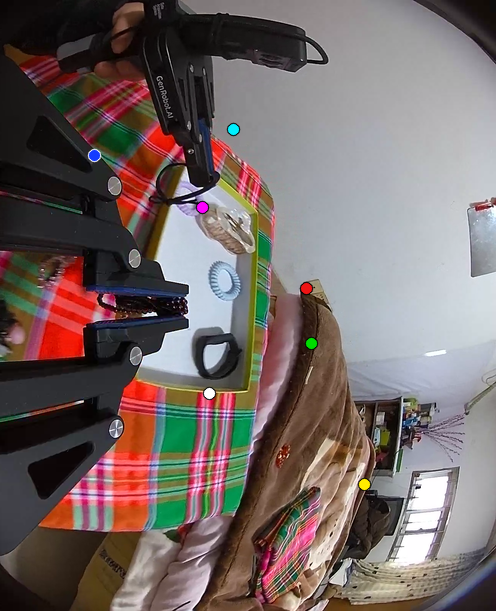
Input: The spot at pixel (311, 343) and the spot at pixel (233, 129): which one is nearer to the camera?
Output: spot at pixel (311, 343)
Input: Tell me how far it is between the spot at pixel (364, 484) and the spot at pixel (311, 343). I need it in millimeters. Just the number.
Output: 1386
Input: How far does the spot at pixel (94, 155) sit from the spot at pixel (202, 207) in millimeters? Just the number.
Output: 260
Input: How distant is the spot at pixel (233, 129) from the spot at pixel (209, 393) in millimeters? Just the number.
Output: 990
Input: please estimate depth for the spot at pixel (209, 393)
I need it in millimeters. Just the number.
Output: 265
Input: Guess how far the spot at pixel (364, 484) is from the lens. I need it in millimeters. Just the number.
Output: 1023
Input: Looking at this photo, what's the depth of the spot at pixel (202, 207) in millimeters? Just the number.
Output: 299
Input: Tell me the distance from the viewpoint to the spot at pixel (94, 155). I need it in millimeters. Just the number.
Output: 53
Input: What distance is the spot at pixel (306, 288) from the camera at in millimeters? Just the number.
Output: 1269
